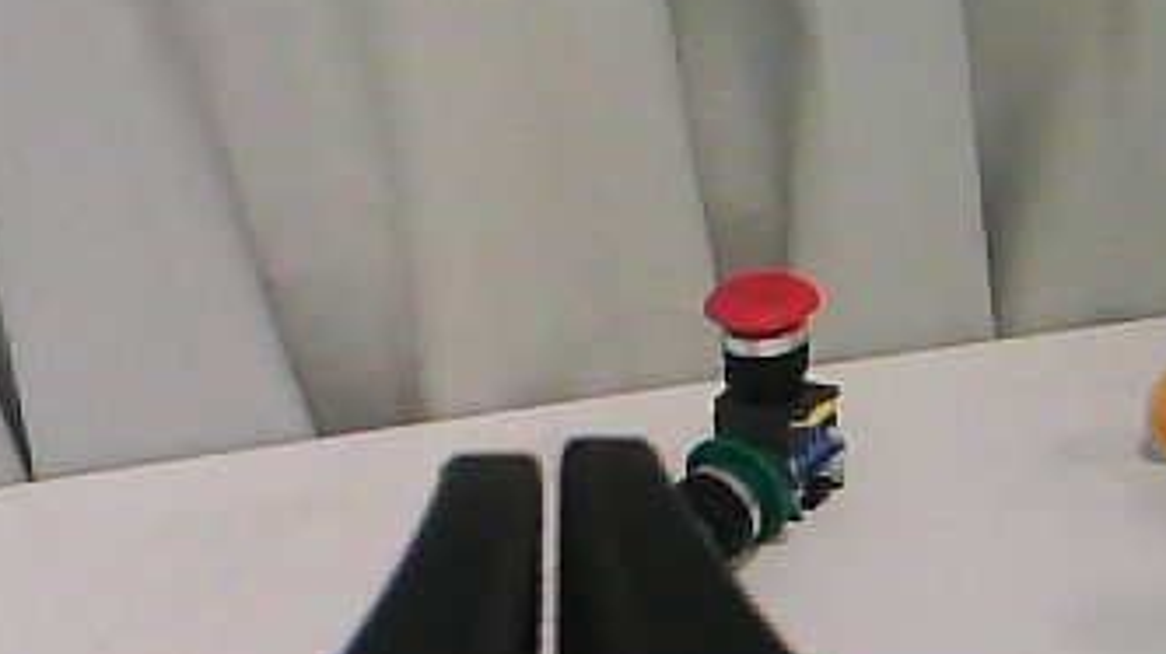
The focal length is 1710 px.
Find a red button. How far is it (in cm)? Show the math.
Location: (758, 306)
Endpoints: (705, 304), (817, 304)
Apparent size = 817 − 705 = 112 px
Actual size ≈ 3.7 cm
Depth = focal length × actual size / apparent size = 1710 × 3.7 / 112 = 56.5 cm
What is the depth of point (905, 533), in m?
0.551
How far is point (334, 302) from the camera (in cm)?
68.6
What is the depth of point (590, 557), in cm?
10.0
